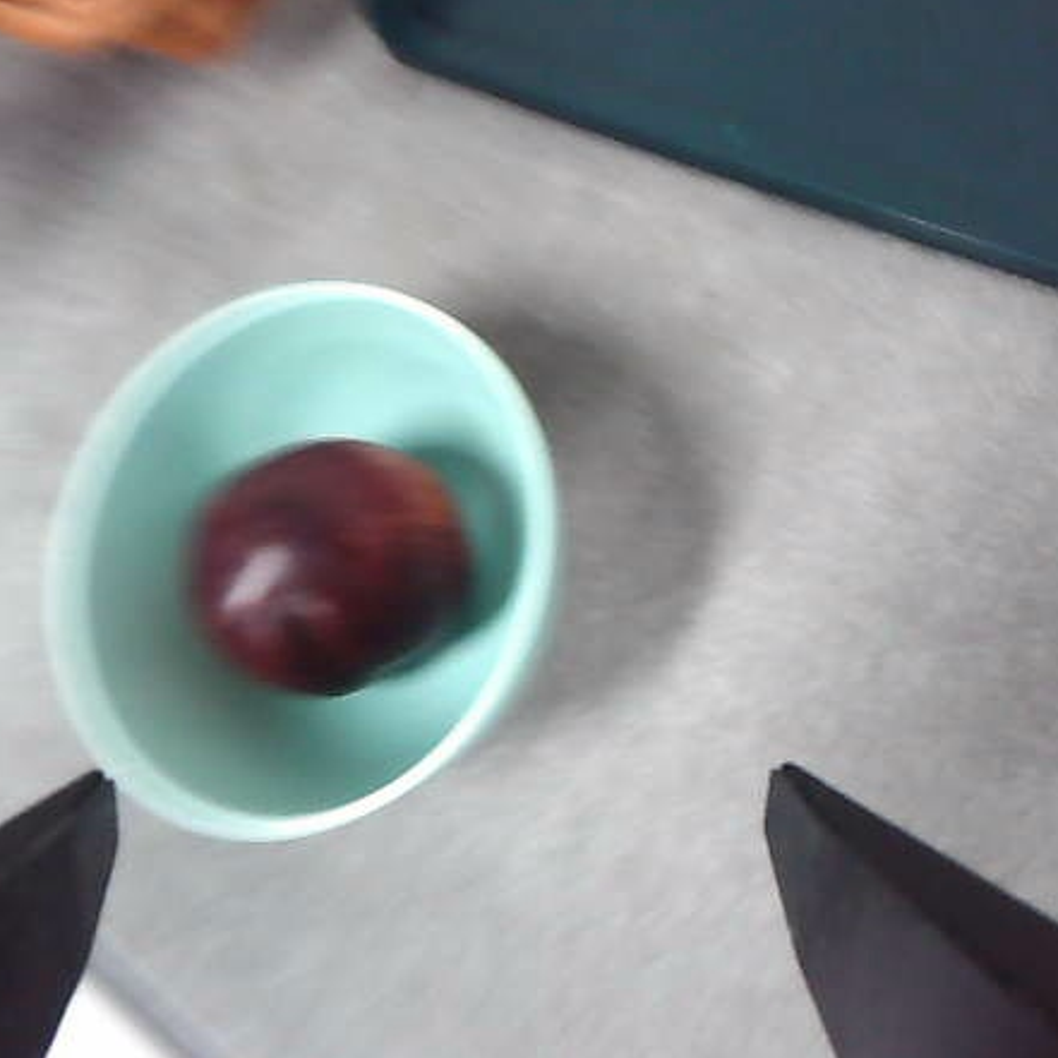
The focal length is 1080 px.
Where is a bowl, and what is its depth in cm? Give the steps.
Pixel: (233, 756)
Edge pixels: (302, 284), (302, 836)
Apparent size = 836 − 284 = 552 px
Physical size ≈ 12.0 cm
Depth = focal length × physical size ÷ apparent size = 1080 × 12.0 ÷ 552 = 23.5 cm
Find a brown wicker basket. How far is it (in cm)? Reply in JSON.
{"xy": [173, 13], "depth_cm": 30.9}
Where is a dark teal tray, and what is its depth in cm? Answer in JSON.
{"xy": [989, 116], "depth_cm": 24.3}
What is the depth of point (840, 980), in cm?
10.4
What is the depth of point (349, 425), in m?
0.279
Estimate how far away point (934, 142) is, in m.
0.246
